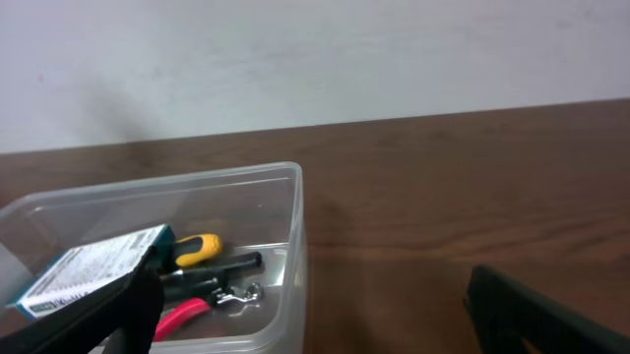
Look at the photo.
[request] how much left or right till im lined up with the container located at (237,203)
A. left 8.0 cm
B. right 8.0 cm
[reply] A.
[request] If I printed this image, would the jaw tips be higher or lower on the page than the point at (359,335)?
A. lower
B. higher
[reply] B.
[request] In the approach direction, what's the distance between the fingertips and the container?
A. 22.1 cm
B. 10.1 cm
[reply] A.
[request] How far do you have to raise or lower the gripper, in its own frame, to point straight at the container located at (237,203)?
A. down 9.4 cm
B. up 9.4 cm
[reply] A.
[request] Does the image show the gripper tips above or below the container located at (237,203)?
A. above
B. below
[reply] B.
